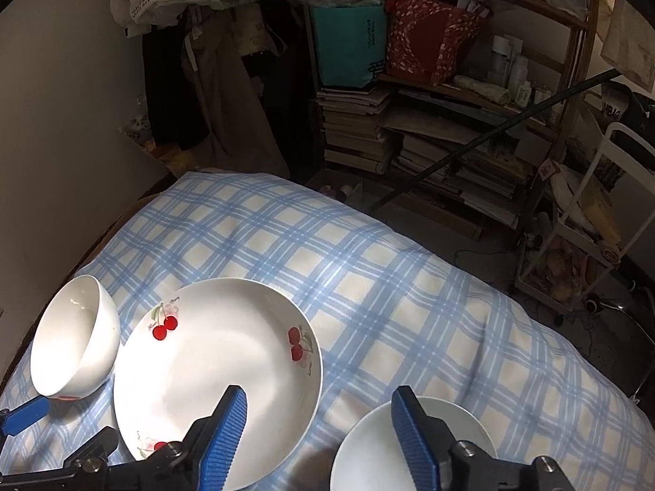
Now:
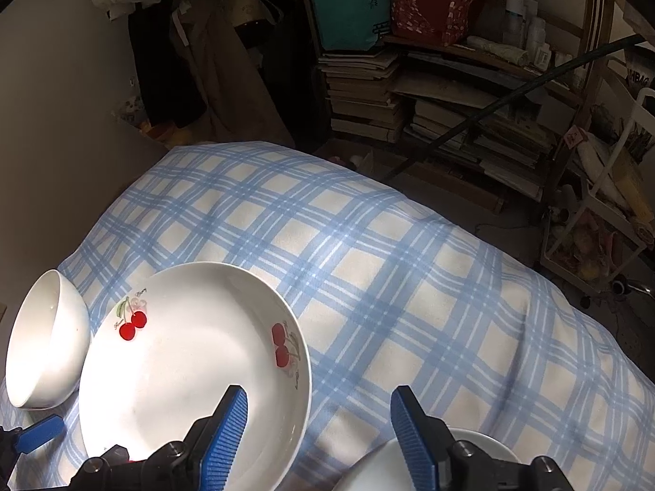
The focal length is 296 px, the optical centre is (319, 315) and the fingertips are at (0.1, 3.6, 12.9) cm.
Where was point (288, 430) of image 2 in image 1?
[302, 408]
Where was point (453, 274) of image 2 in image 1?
[428, 293]
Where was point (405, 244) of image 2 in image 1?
[391, 270]
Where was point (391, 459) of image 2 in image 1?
[380, 426]
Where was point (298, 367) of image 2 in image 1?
[311, 359]
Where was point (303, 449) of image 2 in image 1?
[314, 422]
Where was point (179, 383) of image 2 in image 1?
[205, 377]
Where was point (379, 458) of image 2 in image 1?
[371, 426]
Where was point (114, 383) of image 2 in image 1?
[145, 377]
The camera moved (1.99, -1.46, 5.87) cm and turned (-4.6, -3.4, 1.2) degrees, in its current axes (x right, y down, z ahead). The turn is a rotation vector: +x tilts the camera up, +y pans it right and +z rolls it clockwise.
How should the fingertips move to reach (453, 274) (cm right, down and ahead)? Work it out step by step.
Match in image 1: (428, 293)
Lens distortion: small
Corrected for the turn = (428, 293) rotated by (4.6, 3.4, -1.2) degrees = (449, 266)
Disparity in y = 266 − 274 = -8 px, too small to triangulate
Estimated depth ≈ 19.7 cm
Right of the camera ≈ 9.7 cm
Down from the camera ≈ -2.9 cm
From the fingertips = (right, down, depth) − fingertips = (9.7, -2.9, 19.7) − (0.1, 3.6, 12.9) = (9.6, -6.5, 6.8) cm
Would the fingertips close on that exact spot? no
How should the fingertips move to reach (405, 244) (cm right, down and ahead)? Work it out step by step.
Match in image 1: (391, 270)
Lens distortion: small
Corrected for the turn = (391, 270) rotated by (4.6, 3.4, -1.2) degrees = (410, 243)
Disparity in x = 410 − 405 = 5 px, too small to triangulate
Estimated depth ≈ 21.1 cm
Right of the camera ≈ 6.5 cm
Down from the camera ≈ -5.3 cm
From the fingertips = (right, down, depth) − fingertips = (6.5, -5.3, 21.1) − (0.1, 3.6, 12.9) = (6.4, -8.9, 8.2) cm
Would the fingertips close on that exact spot? no
